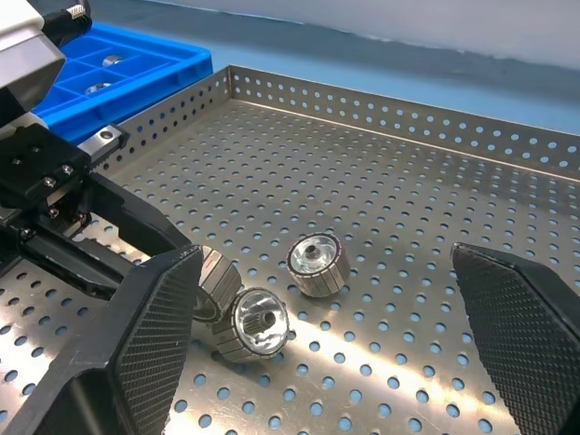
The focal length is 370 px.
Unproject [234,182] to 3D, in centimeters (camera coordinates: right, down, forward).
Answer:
(-5.0, -3.2, 33.2)

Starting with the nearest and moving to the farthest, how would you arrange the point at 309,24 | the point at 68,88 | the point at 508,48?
the point at 68,88 < the point at 508,48 < the point at 309,24

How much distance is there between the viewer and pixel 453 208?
0.32m

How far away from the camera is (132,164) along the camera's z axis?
0.35m

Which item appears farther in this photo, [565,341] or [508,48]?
[508,48]

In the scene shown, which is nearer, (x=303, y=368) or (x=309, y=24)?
(x=303, y=368)

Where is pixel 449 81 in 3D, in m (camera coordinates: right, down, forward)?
(0.214, -0.182, 0.490)

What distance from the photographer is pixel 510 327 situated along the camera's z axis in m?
0.08

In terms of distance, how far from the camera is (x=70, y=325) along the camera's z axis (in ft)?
0.74

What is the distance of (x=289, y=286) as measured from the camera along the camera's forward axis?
0.822 feet

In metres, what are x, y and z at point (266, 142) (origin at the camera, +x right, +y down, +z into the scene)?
(-0.024, -0.077, 0.383)

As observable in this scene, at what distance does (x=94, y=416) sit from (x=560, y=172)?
0.41 meters

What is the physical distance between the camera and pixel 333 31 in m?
0.65

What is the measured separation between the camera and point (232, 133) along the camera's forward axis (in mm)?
402

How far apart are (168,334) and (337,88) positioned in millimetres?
359

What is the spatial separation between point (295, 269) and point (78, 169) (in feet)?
0.44

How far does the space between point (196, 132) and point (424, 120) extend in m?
0.24

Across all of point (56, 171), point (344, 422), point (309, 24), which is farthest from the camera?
point (309, 24)

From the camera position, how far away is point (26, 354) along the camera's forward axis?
0.21m

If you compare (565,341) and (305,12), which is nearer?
(565,341)

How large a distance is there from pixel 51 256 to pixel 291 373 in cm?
13.5

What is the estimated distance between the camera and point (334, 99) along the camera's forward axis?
398 millimetres

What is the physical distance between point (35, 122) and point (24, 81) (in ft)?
0.16
